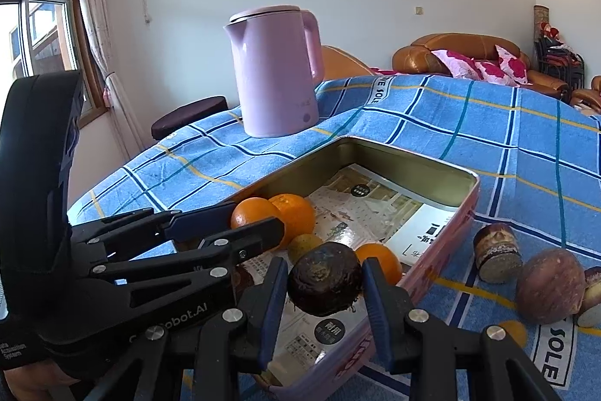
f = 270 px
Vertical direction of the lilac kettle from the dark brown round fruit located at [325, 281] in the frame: up
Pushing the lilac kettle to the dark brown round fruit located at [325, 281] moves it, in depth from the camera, closer
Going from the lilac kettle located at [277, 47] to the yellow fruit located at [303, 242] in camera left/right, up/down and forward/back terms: 5.6 cm to the right, 25.7 cm down and 17.0 cm back.
